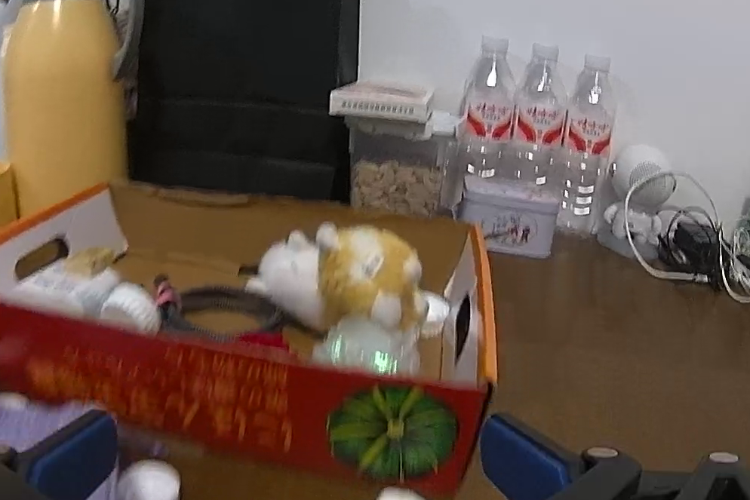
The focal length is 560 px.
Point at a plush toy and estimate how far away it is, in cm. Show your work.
Position in the image: (368, 275)
Edges: (318, 274), (419, 281)
Span in the image = √((419 - 318)² + (281 - 274)²) = 101 px
Real span ≈ 5.6 cm
Distance from the camera = focal length · real span / span in the image = 560 · 5.6 / 101 = 31.0 cm
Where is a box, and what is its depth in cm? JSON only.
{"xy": [259, 401], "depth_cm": 25.1}
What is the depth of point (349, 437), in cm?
24.7
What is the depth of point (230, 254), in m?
0.481
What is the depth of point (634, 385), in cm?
34.4
